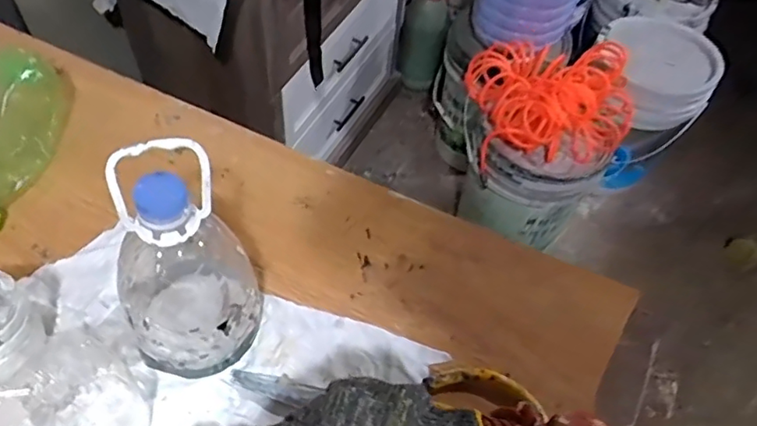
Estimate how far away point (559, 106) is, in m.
1.203
